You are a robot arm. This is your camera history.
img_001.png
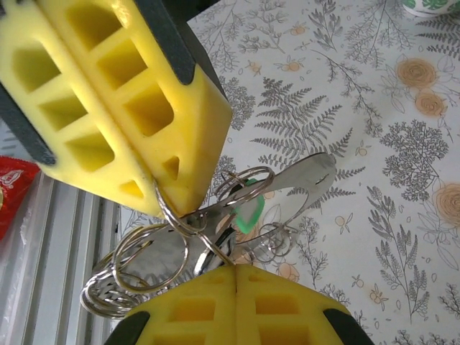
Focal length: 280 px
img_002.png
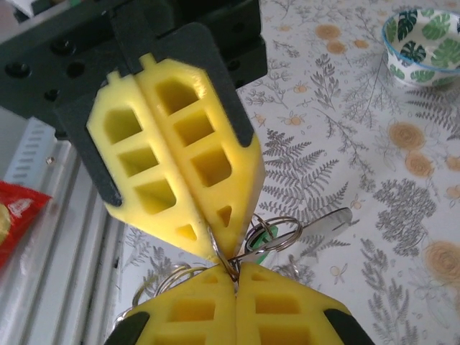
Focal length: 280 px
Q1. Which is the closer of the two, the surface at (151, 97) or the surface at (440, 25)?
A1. The surface at (151, 97).

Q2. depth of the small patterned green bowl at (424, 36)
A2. ~379 millimetres.

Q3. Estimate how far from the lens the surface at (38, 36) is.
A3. ~83 millimetres.

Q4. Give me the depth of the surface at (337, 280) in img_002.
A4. ~252 millimetres.

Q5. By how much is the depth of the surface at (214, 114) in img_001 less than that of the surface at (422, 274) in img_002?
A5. 175 millimetres.

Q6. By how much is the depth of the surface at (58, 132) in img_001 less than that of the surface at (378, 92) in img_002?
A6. 296 millimetres.

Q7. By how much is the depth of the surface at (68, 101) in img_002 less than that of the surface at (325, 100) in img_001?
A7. 210 millimetres.

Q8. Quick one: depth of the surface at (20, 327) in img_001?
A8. ~239 millimetres.

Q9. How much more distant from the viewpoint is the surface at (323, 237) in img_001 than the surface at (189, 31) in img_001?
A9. ~167 millimetres.

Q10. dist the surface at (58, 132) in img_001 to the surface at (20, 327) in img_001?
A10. ~260 millimetres.

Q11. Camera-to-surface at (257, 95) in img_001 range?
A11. ~309 millimetres.

